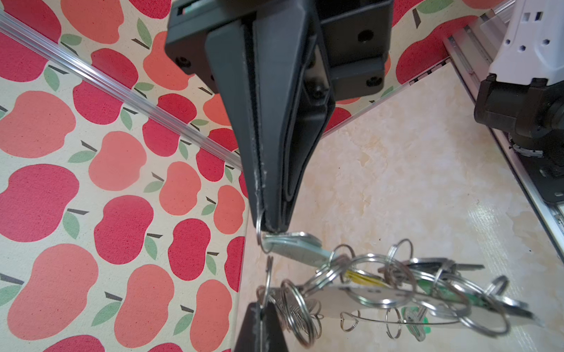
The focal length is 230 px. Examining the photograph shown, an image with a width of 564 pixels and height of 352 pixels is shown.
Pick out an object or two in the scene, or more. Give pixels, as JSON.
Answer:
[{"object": "keys", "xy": [296, 247]}]

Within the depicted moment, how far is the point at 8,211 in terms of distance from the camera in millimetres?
471

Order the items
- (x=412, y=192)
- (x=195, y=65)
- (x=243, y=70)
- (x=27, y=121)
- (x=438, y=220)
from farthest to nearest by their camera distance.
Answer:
1. (x=27, y=121)
2. (x=412, y=192)
3. (x=438, y=220)
4. (x=195, y=65)
5. (x=243, y=70)

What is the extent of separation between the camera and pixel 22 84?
559 millimetres

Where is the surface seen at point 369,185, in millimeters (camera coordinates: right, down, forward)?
(205, 21, 583)

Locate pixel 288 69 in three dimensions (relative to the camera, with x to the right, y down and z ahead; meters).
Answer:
(0.002, -0.037, 0.089)

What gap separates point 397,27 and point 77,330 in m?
0.984

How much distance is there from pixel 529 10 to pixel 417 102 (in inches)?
11.91

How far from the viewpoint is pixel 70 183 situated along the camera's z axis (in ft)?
1.868

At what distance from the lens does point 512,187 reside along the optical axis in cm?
40.3

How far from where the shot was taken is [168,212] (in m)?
0.729

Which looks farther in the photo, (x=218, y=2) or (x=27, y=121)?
(x=27, y=121)

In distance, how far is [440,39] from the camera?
602 millimetres

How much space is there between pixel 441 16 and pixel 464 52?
0.091 m

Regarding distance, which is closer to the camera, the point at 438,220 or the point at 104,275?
the point at 438,220

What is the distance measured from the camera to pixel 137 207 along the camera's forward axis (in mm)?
668

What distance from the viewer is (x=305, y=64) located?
0.093 meters

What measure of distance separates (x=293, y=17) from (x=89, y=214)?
729 mm
